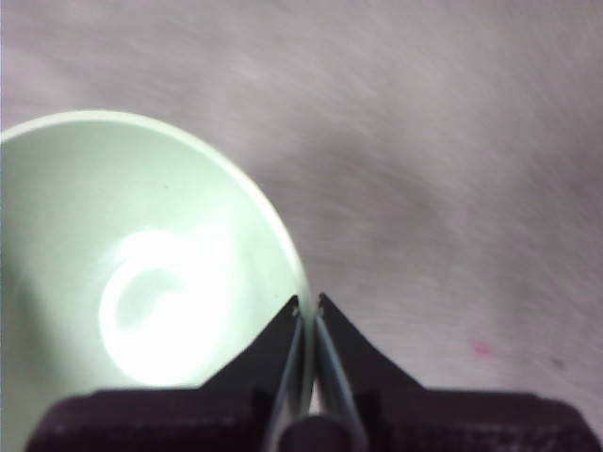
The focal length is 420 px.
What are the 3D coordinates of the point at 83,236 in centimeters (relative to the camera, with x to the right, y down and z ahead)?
(-8.6, 0.5, 16.3)

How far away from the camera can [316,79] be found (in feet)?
0.995

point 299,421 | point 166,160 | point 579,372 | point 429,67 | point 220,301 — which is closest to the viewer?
point 299,421

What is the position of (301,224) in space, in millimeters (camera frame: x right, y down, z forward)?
(-5, 0, 275)

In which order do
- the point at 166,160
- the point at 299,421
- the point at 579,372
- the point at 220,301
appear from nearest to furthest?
the point at 299,421 < the point at 166,160 < the point at 220,301 < the point at 579,372

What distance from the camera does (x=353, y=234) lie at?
266mm

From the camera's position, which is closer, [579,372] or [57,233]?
[57,233]

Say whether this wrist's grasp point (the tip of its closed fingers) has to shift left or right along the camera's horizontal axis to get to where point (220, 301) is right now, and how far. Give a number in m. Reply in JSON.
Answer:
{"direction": "left", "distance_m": 0.035}

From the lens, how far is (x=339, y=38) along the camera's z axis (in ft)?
1.011

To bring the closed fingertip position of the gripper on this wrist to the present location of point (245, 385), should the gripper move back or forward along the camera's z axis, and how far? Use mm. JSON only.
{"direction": "back", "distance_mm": 54}

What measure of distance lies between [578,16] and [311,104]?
0.587 ft

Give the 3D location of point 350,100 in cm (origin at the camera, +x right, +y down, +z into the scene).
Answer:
(2.9, -8.6, 29.3)

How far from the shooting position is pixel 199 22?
1.127 feet

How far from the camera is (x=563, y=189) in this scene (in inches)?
9.65

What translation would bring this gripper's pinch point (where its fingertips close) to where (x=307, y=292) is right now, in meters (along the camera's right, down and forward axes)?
(0.000, -0.007, -0.013)

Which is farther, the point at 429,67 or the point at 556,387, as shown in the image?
the point at 429,67

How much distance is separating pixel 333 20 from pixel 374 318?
216mm

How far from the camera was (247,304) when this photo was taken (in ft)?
0.532

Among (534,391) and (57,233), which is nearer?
(57,233)

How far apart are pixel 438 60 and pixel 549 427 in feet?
0.899

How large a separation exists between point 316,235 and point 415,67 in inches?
5.24

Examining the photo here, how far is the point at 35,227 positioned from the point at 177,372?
7.5cm

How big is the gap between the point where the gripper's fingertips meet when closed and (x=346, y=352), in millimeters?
41

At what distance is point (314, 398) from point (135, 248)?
10.4 centimetres

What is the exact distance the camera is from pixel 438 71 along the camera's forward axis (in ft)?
0.929

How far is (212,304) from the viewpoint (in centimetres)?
16.9

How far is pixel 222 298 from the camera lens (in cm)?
16.8
